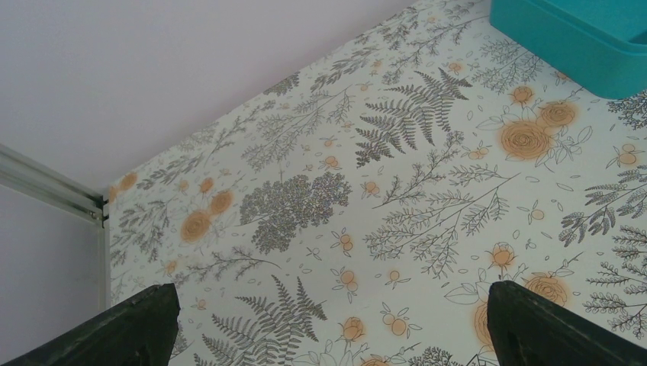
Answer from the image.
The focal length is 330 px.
Query: Between the surface at (477, 218) and the surface at (104, 56), how much farther out is the latter? Report lengths in mm.
Result: 80
Query: Need depth of the surface at (610, 199) from the camera. Report lengths in mm.
Result: 265
Query: Tell me which of the surface at (103, 139) and the surface at (498, 155) is more distant from the lens.
Result: surface at (103, 139)
Query: depth of the surface at (372, 194)
Report lengths in mm.
Result: 337
Query: Could you check if the surface at (610, 323) is closer to the camera than 400 millimetres? Yes or no?
Result: Yes
